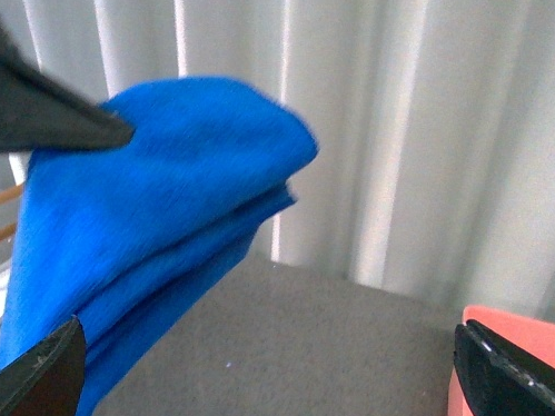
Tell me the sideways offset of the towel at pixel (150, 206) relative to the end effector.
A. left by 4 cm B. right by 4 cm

A

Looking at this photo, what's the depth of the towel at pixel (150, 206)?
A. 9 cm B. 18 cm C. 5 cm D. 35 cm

B

